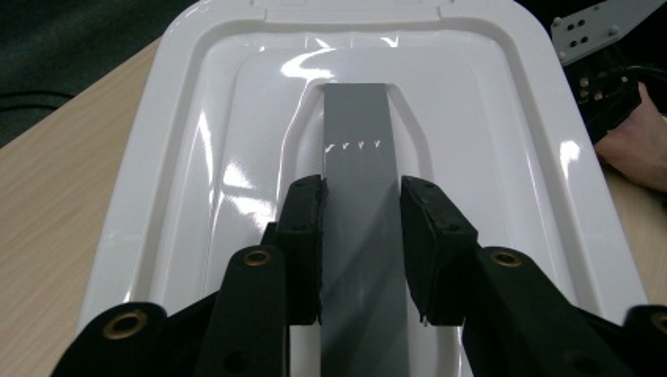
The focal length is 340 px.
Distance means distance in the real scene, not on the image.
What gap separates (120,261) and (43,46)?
5.528 ft

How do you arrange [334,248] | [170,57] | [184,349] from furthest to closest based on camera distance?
[170,57] > [334,248] > [184,349]

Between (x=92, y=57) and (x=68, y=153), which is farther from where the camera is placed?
(x=92, y=57)

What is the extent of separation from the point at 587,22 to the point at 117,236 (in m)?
0.341

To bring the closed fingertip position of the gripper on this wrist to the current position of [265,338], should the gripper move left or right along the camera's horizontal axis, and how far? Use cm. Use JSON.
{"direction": "left", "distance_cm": 2.0}

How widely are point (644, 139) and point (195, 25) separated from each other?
0.362m

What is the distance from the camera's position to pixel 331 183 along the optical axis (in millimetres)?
100

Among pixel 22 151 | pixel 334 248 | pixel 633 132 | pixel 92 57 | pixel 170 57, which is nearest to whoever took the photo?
pixel 334 248

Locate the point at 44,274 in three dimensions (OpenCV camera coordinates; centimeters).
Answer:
(-24.0, 7.1, 28.1)

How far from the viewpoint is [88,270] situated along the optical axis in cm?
28.4

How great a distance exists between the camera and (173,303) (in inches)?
3.87

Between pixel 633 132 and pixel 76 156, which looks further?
pixel 76 156

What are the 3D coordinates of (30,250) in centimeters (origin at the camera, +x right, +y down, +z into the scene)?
(-25.9, 5.3, 29.0)

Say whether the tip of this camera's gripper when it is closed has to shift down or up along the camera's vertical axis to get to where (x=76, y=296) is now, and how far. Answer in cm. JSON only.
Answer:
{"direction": "down", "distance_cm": 8.0}

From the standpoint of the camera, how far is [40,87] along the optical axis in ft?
3.916

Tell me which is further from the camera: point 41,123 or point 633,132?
point 41,123

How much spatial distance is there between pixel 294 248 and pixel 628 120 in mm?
351

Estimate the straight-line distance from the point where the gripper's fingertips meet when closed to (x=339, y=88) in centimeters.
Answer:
4.6

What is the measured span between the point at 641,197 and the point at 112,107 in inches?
21.92

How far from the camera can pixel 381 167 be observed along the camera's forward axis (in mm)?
104

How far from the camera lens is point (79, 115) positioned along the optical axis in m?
0.361

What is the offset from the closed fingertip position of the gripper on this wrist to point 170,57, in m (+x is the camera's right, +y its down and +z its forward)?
(-0.079, -0.064, 0.031)

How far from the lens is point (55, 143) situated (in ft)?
1.125

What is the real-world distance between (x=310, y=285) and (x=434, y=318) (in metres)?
0.030

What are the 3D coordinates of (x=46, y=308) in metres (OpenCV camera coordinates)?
(-0.228, 0.095, 0.269)

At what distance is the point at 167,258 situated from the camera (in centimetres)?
10.5

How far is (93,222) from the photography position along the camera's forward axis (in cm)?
30.5
